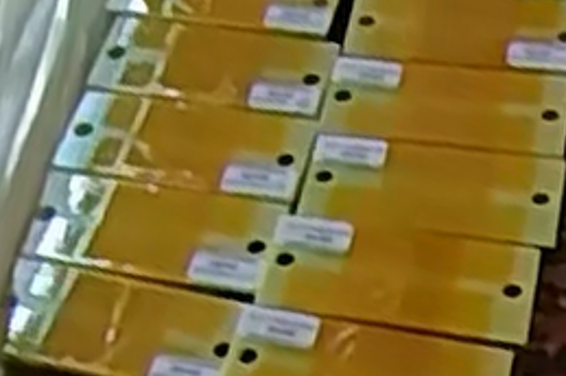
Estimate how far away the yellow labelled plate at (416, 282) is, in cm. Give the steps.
Opposite edges: (267, 258), (535, 298)
Physical size ≈ 7.2 cm
Size in pixels = √((535 − 267)² + (298 − 258)²) = 271 px
Focal length ≈ 1500 px
Distance from the camera = focal length × physical size / size in pixels = 1500 × 7.2 / 271 = 39.9 cm
